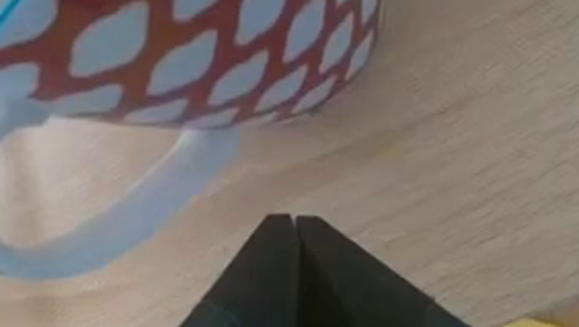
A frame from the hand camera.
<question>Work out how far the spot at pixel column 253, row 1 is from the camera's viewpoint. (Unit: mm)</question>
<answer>115</answer>
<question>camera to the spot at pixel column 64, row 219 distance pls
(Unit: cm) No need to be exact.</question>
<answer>23</answer>
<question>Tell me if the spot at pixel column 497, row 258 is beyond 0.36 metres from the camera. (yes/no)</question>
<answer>No.</answer>
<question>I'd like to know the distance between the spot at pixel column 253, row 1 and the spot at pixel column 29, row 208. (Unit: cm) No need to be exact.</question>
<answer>16</answer>
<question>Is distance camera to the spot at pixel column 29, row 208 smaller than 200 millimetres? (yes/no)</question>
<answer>No.</answer>
